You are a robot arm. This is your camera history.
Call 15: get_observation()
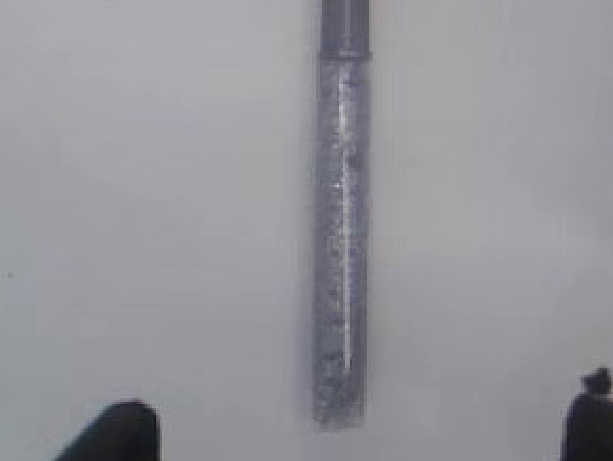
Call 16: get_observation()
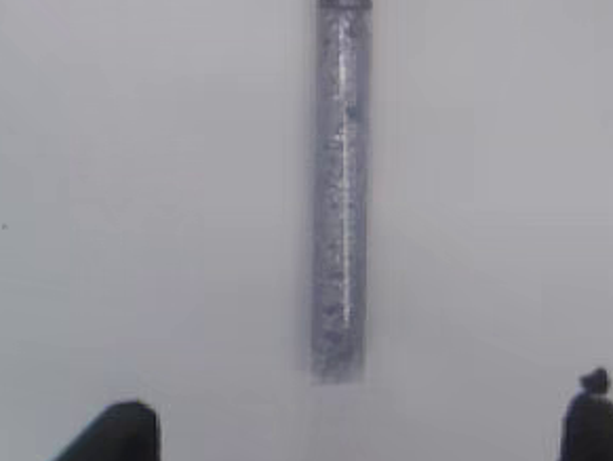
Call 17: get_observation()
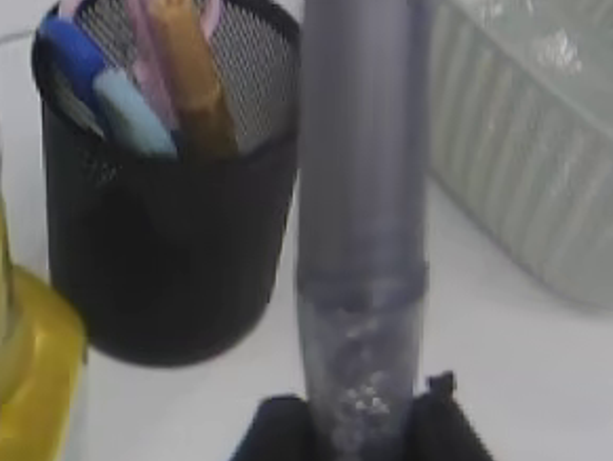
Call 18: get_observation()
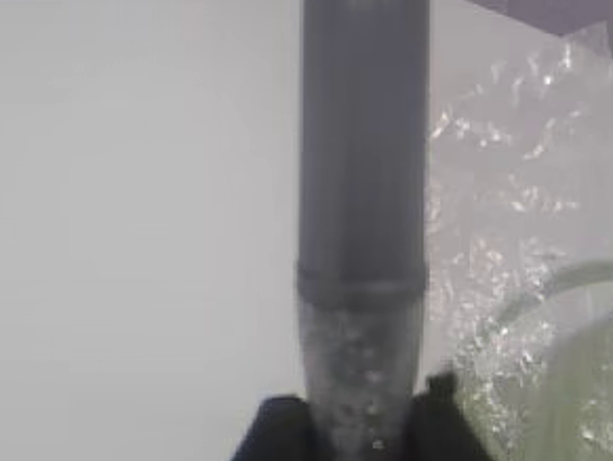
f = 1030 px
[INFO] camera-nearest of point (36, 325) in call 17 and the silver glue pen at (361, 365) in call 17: The silver glue pen at (361, 365) in call 17
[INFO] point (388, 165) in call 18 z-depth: 4 inches
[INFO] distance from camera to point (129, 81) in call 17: 11 inches
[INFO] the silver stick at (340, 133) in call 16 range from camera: 10 inches
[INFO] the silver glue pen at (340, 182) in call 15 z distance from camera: 10 inches
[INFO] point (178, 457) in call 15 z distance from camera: 11 inches
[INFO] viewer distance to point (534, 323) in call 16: 11 inches
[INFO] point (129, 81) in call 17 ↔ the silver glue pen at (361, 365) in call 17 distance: 7 inches
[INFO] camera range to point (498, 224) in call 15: 11 inches
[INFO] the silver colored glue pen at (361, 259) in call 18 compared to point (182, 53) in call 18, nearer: The silver colored glue pen at (361, 259) in call 18
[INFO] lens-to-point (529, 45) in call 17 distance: 19 inches
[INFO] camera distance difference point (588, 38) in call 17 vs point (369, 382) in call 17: 15 inches
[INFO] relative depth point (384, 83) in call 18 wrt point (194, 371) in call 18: -13 inches
